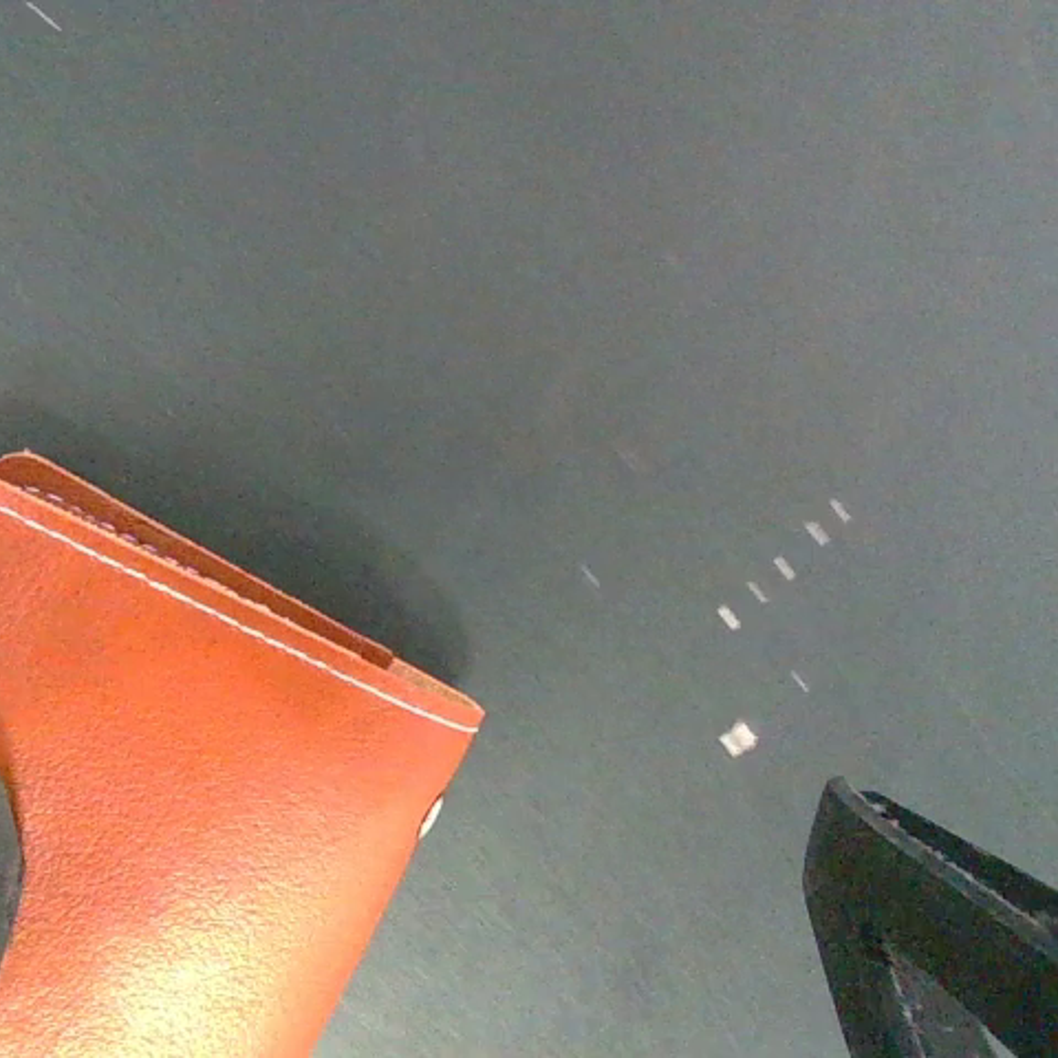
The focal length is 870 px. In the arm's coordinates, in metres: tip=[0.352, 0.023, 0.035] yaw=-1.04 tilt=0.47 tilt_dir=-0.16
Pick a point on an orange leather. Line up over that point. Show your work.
Orange leather: pixel (225, 770)
Going straight down, the gripper lands at: (378, 787)
Gap right in the image ≈ -0.019 m
Gap up in the image ≈ 0.004 m
Image right, in the arm's axes = (cos(yaw), sin(yaw)) = (cos(-1.04), sin(-1.04)) = (0.506, -0.862)
Image up, in the arm's axes = (-sin(yaw), cos(yaw)) = (0.862, 0.506)
Move = gap right × image right + gap up × image up = -0.019 × (0.506, -0.862) + 0.004 × (0.862, 0.506) = (-0.006, 0.018) m
Goal = tip + move = (0.352, 0.023) + (-0.006, 0.018) = (0.346, 0.041) m
Length of the move = √((-0.006)² + 0.018²) = 0.019 m
Lined up already (within 0.02 m)? 0.019 < 0.02, so yes
